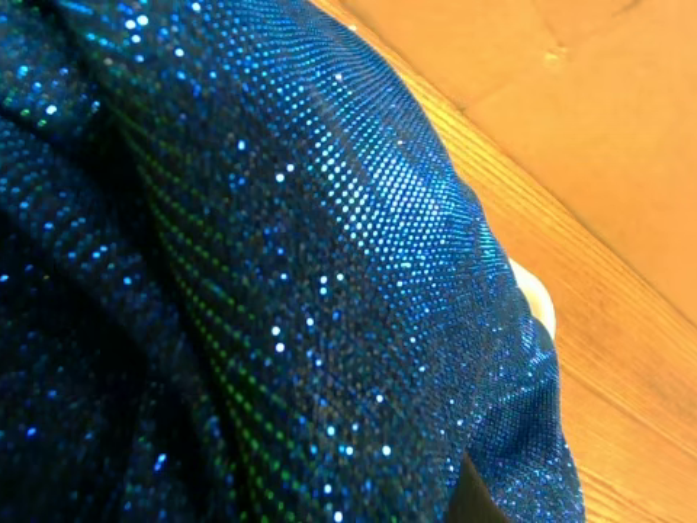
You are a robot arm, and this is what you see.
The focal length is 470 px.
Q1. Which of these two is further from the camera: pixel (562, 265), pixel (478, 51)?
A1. pixel (562, 265)

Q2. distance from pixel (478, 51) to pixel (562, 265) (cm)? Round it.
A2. 24

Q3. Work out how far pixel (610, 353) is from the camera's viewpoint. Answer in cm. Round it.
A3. 52

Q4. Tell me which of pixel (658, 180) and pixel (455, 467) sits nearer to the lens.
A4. pixel (455, 467)

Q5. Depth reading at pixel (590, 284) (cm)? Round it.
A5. 52

